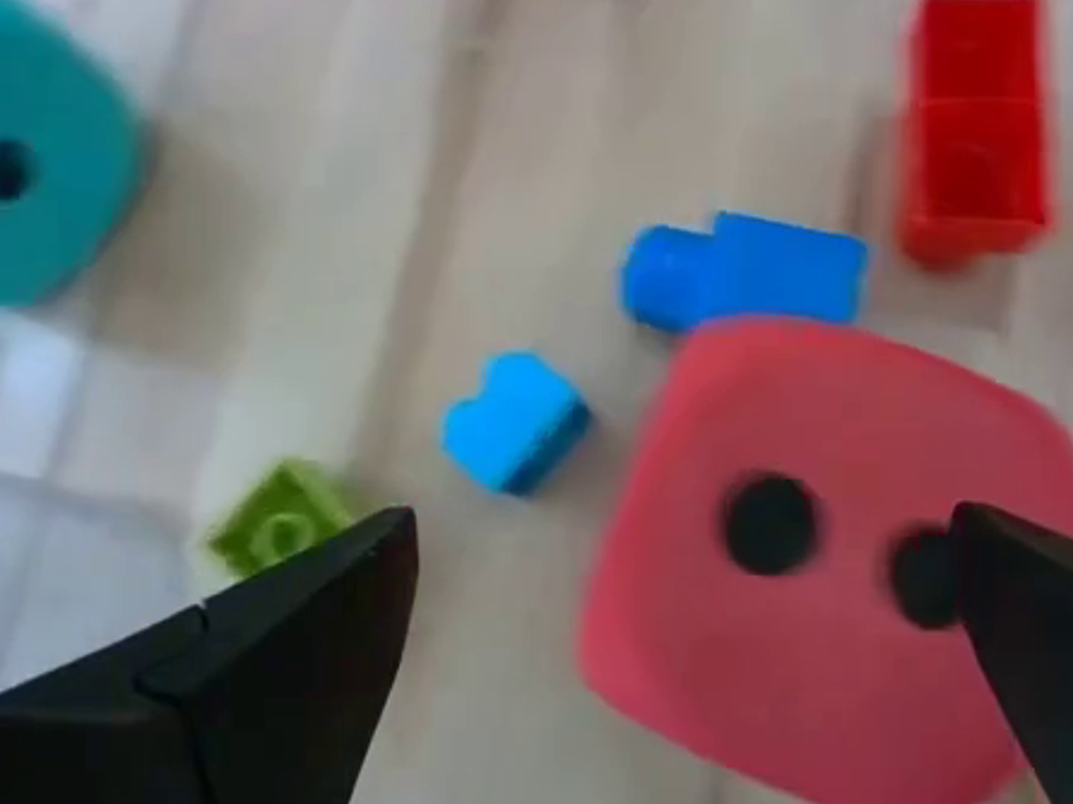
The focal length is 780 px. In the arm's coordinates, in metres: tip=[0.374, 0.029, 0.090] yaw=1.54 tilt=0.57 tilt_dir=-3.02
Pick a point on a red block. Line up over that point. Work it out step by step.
Red block: pixel (977, 123)
Going straight down, the gripper lands at: (691, 541)
Gap right in the image ≈ 0.071 m
Gap up in the image ≈ 0.100 m
Image right, in the arm's axes = (cos(yaw), sin(yaw)) = (cos(1.54), sin(1.54)) = (0.031, 1.000)
Image up, in the arm's axes = (-sin(yaw), cos(yaw)) = (-1.000, 0.031)
Move = gap right × image right + gap up × image up = 0.071 × (0.031, 1.000) + 0.100 × (-1.000, 0.031) = (-0.098, 0.074) m
New position = tip + move = (0.374, 0.029) + (-0.098, 0.074) = (0.276, 0.103) m
Length of the move = √((-0.098)² + 0.074²) = 0.123 m
Lined up to begin with (within 0.02 m)? 0.123 ≥ 0.02, so no
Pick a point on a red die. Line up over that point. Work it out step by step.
Red die: pixel (826, 559)
Going straight down, the gripper lands at: (691, 541)
Gap right in the image ≈ 0.022 m
Gap up in the image ≈ -0.003 m
Image right, in the arm's axes = (cos(yaw), sin(yaw)) = (cos(1.54), sin(1.54)) = (0.031, 1.000)
Image up, in the arm's axes = (-sin(yaw), cos(yaw)) = (-1.000, 0.031)
Move = gap right × image right + gap up × image up = 0.022 × (0.031, 1.000) + (-0.003) × (-1.000, 0.031) = (0.004, 0.022) m
New position = tip + move = (0.374, 0.029) + (0.004, 0.022) = (0.378, 0.051) m
Length of the move = √(0.004² + 0.022²) = 0.022 m
Lined up to begin with (within 0.02 m)? 0.022 ≥ 0.02, so no
